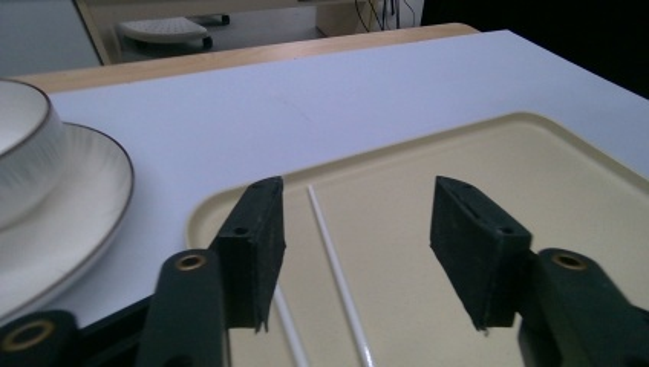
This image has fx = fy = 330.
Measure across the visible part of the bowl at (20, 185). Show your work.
Actual span ≈ 8.3 cm
Opposite edges: (33, 87), (33, 208)
Span in pixels = 208 - 87 = 121 px
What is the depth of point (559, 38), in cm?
87.1
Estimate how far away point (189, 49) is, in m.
1.707
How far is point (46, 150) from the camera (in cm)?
20.1
